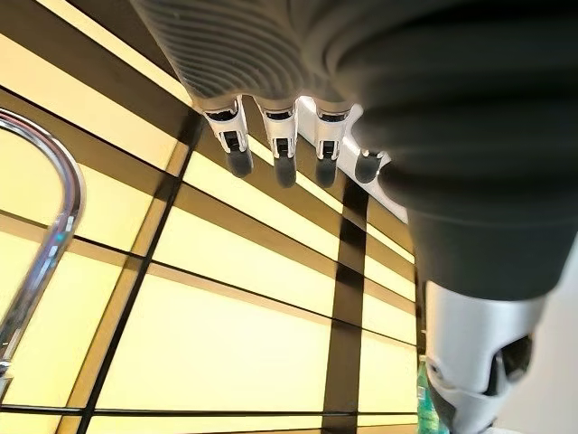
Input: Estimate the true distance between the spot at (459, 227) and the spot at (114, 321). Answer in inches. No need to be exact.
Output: That's roughly 24 in.
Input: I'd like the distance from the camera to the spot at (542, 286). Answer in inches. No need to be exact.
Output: It's 3 in away.
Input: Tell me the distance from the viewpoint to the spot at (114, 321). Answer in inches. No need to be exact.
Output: Approximately 21 in.
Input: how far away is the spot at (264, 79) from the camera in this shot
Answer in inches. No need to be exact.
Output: Estimated at 3 in.
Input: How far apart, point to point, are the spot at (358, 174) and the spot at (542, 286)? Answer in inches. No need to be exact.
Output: I'd say 5 in.
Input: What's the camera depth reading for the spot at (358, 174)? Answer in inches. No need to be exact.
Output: Close to 7 in.
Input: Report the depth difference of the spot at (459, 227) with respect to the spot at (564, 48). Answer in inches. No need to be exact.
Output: 1 in, approximately.
